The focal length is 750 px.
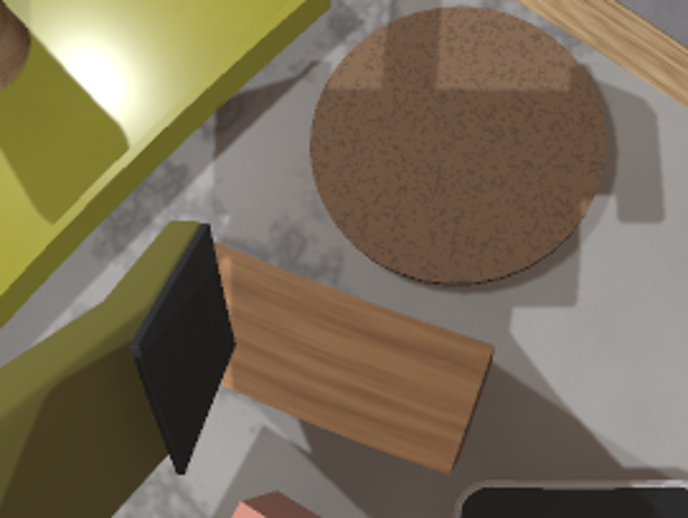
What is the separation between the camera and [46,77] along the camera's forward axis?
27.6 cm

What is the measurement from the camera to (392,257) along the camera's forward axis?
23.5 centimetres

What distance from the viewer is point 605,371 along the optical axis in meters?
0.219

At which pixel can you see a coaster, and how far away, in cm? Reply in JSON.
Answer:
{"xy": [458, 146], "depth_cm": 23.9}

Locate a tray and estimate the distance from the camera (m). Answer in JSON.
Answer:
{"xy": [92, 77], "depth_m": 0.272}

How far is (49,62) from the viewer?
0.911 ft

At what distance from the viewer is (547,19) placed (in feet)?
0.814

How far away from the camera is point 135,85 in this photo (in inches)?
10.53

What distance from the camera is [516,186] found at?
0.763ft

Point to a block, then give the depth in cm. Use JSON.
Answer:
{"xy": [351, 364], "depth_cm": 18.1}
